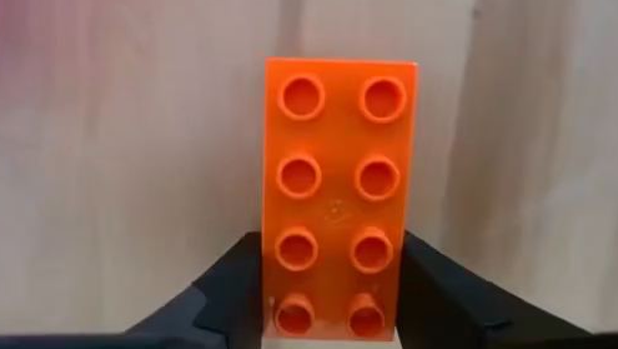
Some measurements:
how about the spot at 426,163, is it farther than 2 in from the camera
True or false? true
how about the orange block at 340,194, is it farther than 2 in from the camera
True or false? true
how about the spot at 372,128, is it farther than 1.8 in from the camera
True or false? true
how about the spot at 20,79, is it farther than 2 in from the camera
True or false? true
